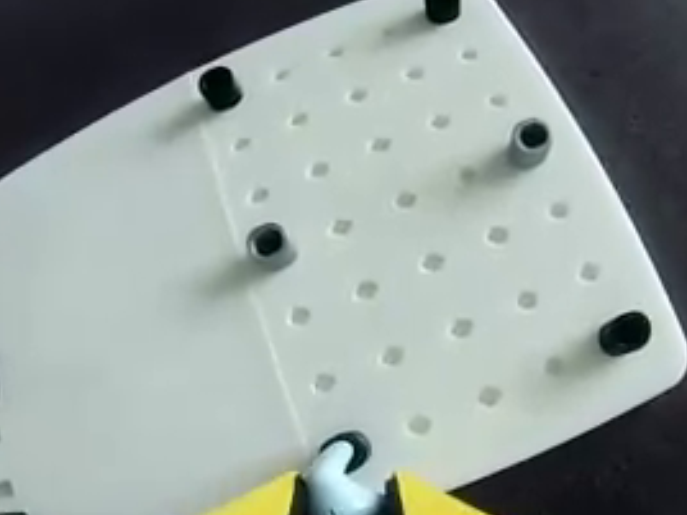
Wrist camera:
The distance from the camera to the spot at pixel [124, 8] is 213mm.
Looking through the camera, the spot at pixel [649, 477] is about 128mm away.
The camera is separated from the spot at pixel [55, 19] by 222mm.
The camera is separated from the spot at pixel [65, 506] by 147mm.
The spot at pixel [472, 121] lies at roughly 161mm from the camera.
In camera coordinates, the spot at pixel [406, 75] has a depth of 169mm.
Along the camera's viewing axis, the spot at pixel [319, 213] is 160mm out.
